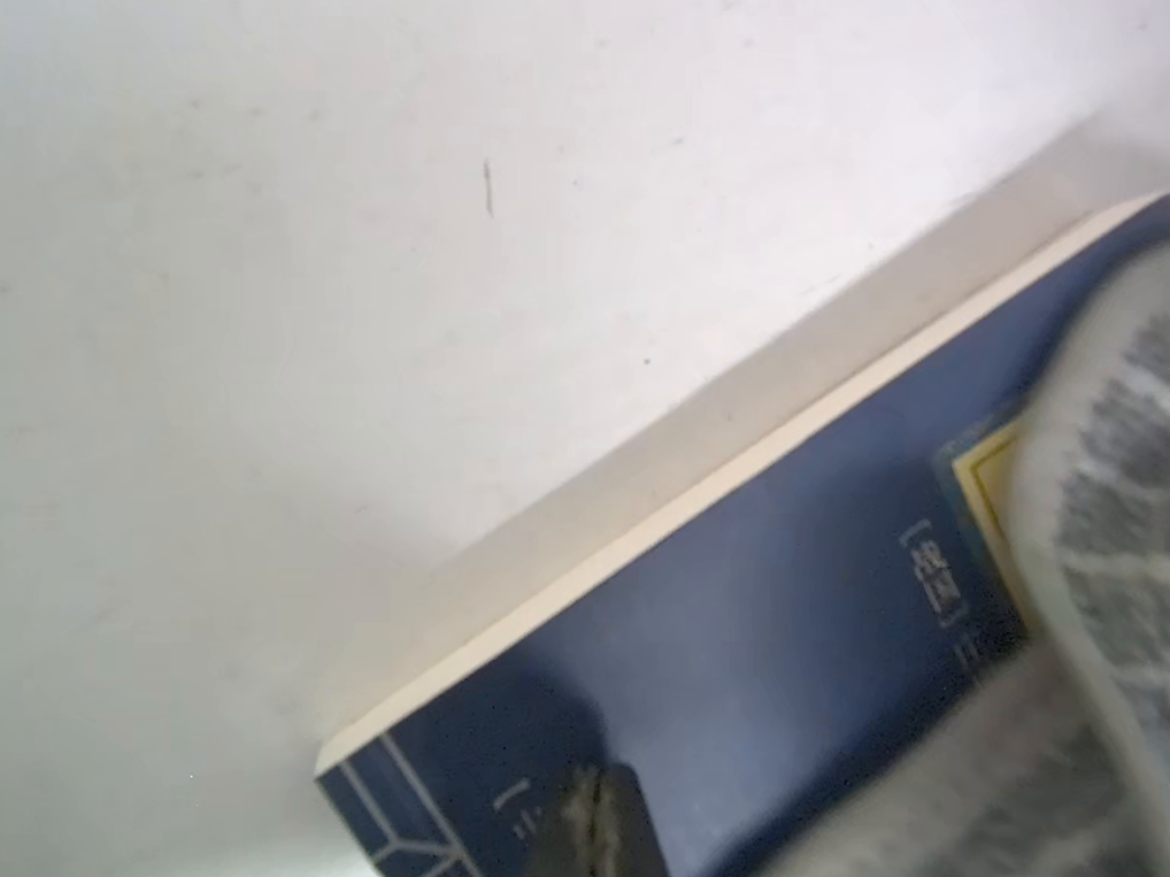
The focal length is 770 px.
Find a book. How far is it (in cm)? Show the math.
Position in the image: (761, 640)
Edges: (725, 464), (919, 737)
Apparent size = sqrt((919 - 725)^2 + (737 - 464)^2) = 335 px
Real size ≈ 4.5 cm
Depth = focal length * real size / apparent size = 770 * 4.5 / 335 = 10.3 cm
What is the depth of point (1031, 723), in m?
0.11
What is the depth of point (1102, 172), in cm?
10.6
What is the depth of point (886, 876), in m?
0.10
